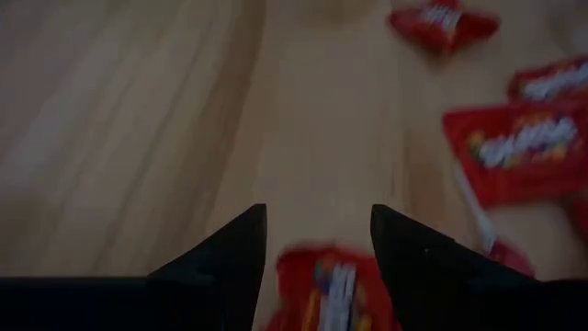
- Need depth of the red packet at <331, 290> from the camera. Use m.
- Looks like 0.133 m.
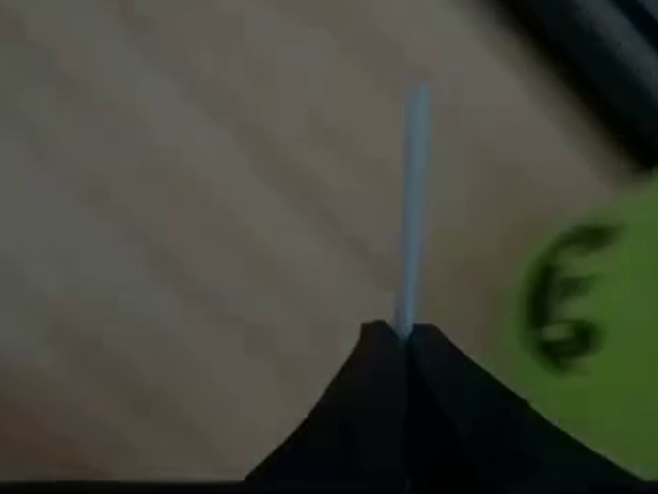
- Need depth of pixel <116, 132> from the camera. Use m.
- Looks like 0.230 m.
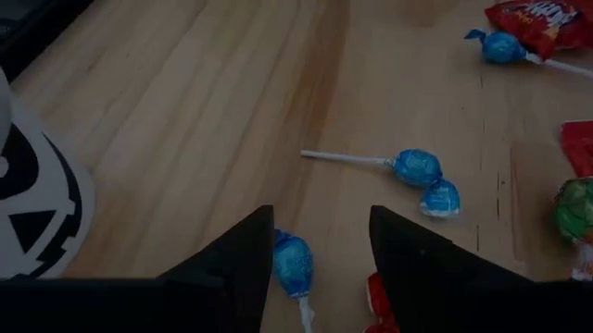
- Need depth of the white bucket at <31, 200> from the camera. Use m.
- Looks like 0.136 m.
